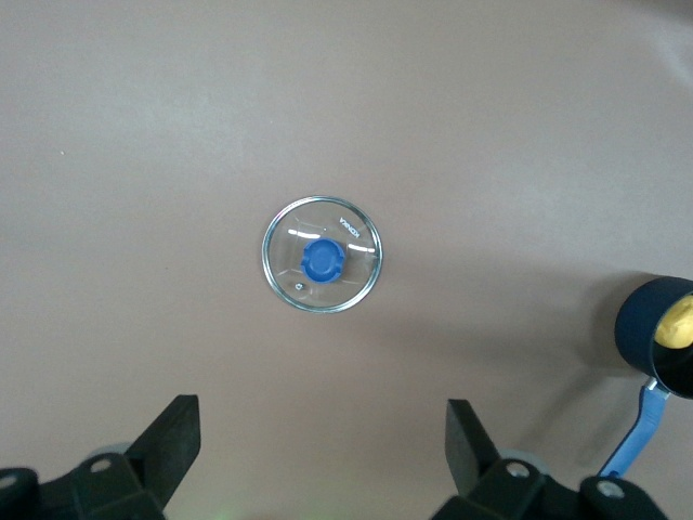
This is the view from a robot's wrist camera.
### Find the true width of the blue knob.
5.3 cm

